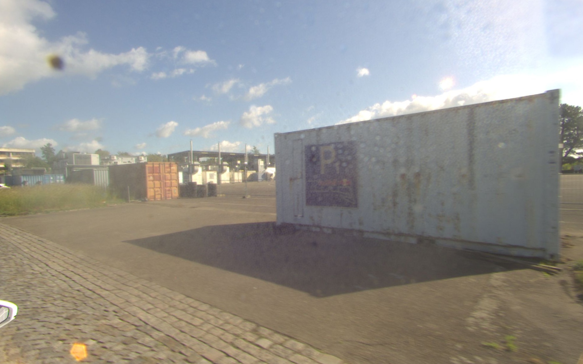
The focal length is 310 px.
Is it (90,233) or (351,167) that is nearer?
(351,167)

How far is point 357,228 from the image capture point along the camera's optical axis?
23.1ft

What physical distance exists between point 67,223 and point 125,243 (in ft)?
17.7

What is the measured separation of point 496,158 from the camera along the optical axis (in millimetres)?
5320

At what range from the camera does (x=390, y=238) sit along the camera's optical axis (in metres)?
6.59

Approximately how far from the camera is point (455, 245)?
18.9 ft

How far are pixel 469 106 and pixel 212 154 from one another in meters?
69.6

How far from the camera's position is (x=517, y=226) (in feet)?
16.9

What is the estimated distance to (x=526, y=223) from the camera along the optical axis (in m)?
5.07

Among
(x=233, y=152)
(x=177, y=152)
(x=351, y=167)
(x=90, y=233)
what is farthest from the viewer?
(x=233, y=152)

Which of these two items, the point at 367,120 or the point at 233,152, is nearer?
the point at 367,120

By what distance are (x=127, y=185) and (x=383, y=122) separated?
21190 mm

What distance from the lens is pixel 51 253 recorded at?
651 centimetres

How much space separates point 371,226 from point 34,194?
1900 centimetres

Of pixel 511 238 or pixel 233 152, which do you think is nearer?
pixel 511 238

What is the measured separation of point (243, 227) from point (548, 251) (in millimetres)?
6824

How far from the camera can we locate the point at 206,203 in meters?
17.4

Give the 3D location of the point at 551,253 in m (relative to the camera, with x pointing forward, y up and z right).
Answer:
(4.85, -1.08, 4.10)

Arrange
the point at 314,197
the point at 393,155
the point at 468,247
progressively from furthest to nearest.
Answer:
the point at 314,197 > the point at 393,155 > the point at 468,247

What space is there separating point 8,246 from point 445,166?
9.97 metres

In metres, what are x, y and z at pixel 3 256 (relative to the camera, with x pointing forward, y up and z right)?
(6.22, -1.48, -5.91)

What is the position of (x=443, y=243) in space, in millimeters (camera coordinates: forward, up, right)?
(5911, -1135, 2915)

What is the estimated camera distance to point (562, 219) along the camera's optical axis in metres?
4.77
